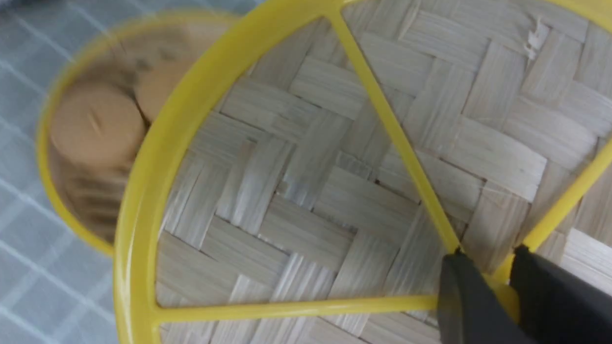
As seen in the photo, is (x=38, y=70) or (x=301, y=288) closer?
(x=301, y=288)

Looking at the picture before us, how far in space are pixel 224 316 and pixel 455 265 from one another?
74mm

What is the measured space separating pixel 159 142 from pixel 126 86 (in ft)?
0.616

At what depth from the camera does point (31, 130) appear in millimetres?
374

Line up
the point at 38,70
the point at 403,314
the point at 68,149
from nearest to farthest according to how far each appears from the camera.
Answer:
the point at 403,314
the point at 68,149
the point at 38,70

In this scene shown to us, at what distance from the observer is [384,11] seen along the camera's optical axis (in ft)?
0.519

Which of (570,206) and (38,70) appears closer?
(570,206)

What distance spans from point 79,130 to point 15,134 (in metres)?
0.114

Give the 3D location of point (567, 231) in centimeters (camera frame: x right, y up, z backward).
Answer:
(8.1, -1.9, -13.8)

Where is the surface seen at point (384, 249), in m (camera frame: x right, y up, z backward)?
(0.025, -0.024, -0.139)

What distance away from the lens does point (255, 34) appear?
0.156 meters

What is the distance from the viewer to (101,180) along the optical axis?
1.009 feet

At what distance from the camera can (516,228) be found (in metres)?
0.137

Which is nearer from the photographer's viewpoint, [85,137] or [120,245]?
[120,245]

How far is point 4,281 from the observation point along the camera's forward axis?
1.135ft

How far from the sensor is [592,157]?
5.58 inches

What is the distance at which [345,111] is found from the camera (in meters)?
0.148

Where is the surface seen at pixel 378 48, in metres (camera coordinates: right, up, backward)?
(0.025, 0.043, -0.155)

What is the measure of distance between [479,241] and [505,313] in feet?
0.144

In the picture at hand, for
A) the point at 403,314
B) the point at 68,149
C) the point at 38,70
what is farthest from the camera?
the point at 38,70

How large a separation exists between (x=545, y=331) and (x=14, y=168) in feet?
1.297

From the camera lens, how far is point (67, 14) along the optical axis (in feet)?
1.332

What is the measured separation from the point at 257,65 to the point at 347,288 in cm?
8.2
